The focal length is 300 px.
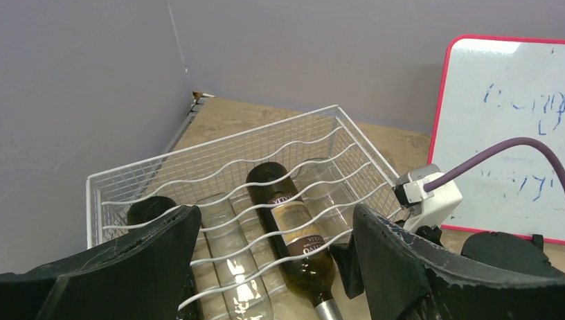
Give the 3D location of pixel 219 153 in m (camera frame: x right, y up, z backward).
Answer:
(-0.126, 0.013, -0.605)

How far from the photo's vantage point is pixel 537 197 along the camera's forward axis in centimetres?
44.3

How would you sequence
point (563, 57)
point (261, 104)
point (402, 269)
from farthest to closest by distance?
point (261, 104) > point (563, 57) > point (402, 269)

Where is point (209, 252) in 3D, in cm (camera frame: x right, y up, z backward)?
(-11.3, -14.3, -46.4)

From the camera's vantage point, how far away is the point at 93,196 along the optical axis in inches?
14.83

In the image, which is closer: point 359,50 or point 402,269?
point 402,269

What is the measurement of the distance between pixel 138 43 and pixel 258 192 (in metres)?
0.352

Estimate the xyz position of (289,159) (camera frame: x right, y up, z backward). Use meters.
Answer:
(0.014, 0.001, -0.597)

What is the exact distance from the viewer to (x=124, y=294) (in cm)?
8.2

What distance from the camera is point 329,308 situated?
36.6 centimetres

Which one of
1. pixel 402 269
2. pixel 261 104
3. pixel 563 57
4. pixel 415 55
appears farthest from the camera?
pixel 261 104

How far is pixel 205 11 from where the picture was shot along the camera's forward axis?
0.591m

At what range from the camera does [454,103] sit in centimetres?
44.3

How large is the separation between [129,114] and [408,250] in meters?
0.574

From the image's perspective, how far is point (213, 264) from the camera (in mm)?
452

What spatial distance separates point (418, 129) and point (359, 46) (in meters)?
0.234

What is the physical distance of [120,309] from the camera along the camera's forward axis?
8.0 centimetres

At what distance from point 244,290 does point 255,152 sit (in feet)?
0.877

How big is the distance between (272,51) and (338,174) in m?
0.287

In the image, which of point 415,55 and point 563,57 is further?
point 415,55

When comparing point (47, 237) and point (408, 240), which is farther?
point (47, 237)

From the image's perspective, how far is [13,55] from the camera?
35.0 cm

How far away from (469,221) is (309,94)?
39.6cm
